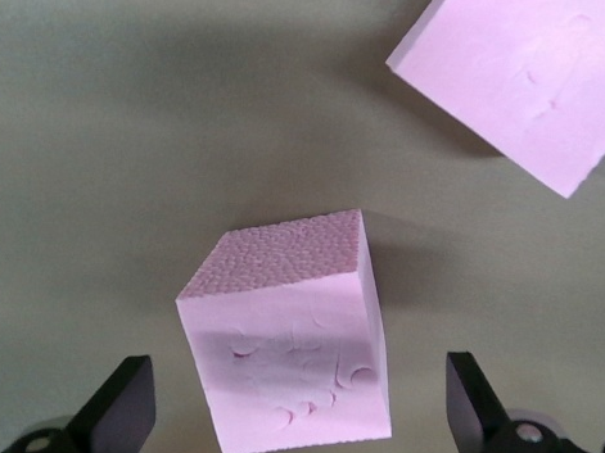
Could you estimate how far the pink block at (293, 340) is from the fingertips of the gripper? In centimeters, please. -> 1.0 cm
